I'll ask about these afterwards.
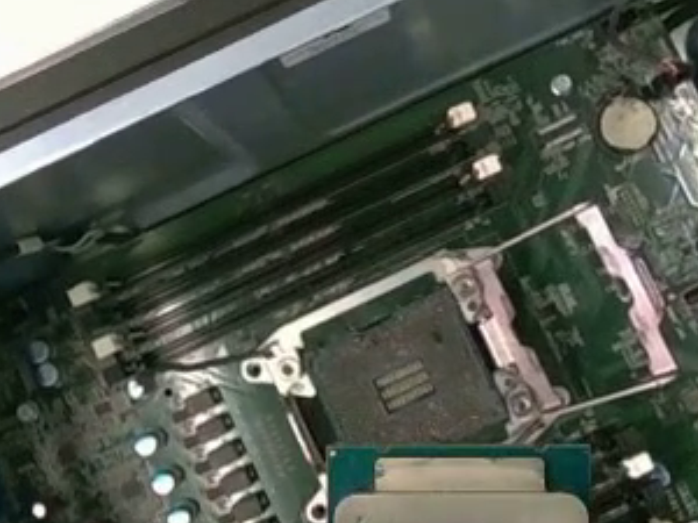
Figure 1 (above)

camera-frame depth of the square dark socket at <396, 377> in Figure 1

0.331 meters

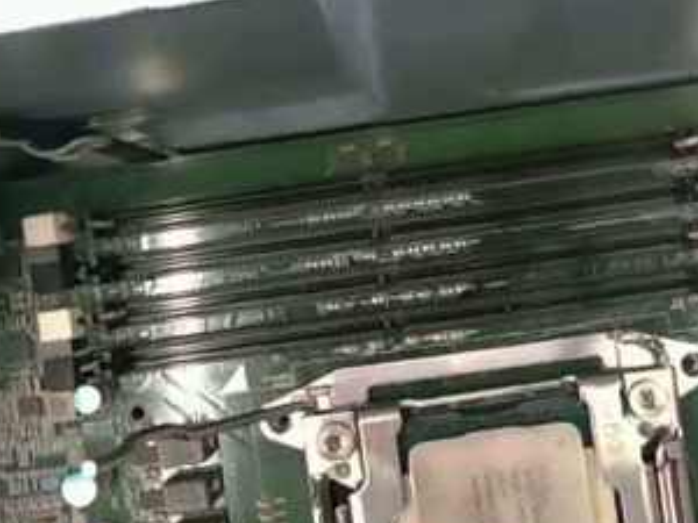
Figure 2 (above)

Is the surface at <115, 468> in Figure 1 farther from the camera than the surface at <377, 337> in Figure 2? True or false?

true

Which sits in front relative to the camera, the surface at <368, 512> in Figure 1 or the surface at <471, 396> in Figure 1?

the surface at <368, 512> in Figure 1

